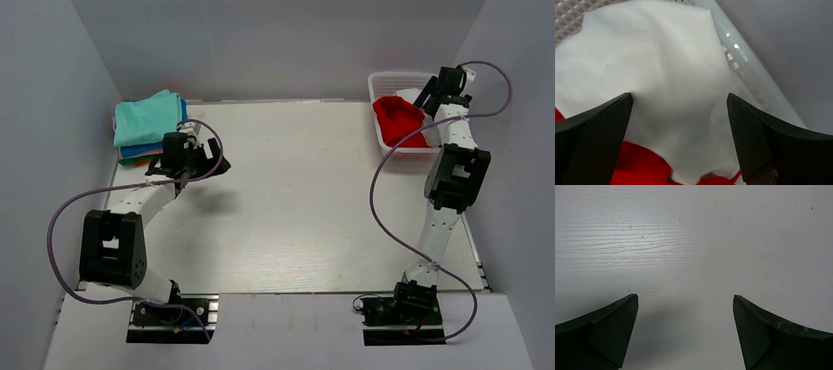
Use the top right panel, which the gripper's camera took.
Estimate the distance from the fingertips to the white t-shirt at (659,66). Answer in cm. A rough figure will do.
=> Right now, the white t-shirt at (659,66) is 3 centimetres from the gripper tips.
